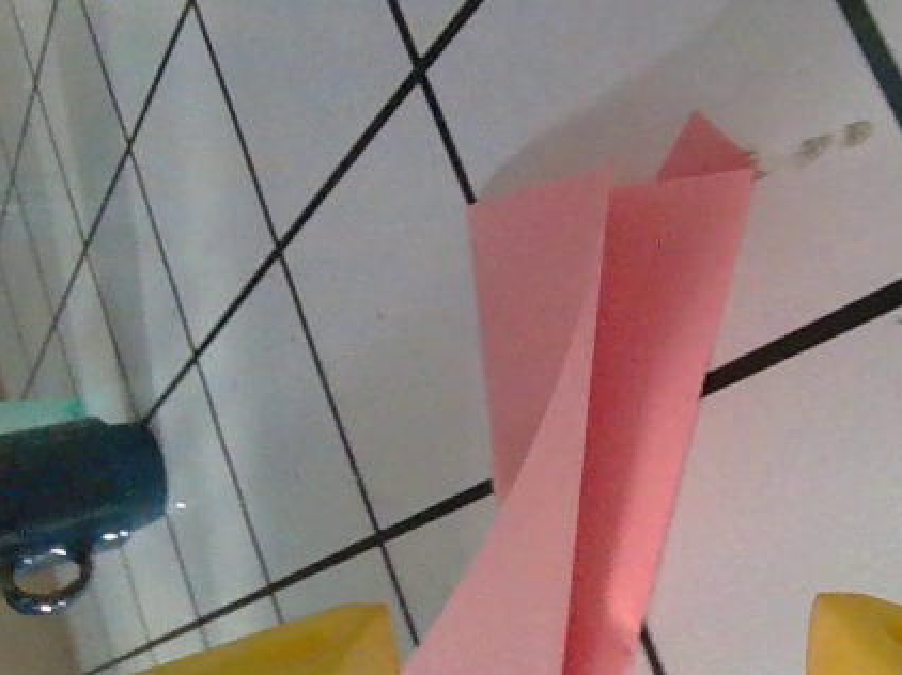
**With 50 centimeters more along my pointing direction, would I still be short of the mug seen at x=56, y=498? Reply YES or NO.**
NO

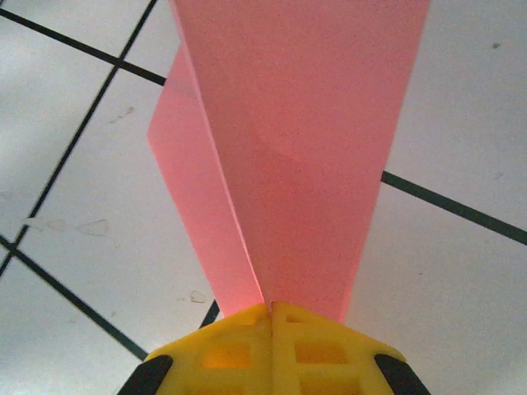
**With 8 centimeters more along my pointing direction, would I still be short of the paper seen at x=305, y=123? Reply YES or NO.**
NO

